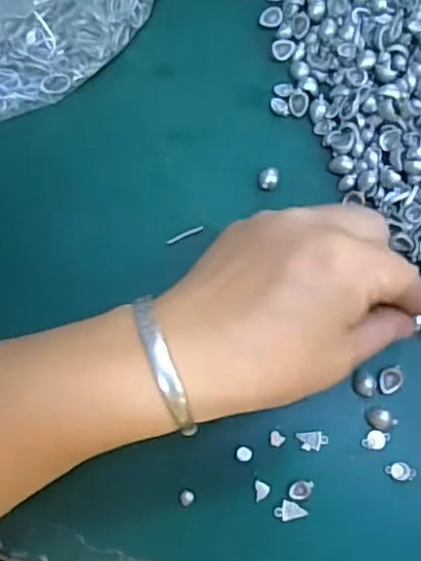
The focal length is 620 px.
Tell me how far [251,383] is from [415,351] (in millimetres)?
110

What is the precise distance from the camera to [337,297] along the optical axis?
218mm

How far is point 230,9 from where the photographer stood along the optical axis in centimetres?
33.7

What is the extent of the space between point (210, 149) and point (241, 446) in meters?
0.148

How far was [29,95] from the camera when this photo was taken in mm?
323

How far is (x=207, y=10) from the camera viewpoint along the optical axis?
1.109 ft

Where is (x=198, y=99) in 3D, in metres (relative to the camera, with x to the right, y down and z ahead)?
(-0.006, -0.095, 0.326)

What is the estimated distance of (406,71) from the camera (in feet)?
1.020

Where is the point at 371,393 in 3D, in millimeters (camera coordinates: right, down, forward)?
(75, 52, 287)

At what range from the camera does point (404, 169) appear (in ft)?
1.004

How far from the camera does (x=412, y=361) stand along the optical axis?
291 mm

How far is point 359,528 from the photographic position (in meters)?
0.277

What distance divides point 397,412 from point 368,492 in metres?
0.038

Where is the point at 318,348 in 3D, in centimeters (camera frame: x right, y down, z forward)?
(3.9, 2.4, 22.5)

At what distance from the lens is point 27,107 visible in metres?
0.325

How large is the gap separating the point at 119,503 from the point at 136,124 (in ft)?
0.612
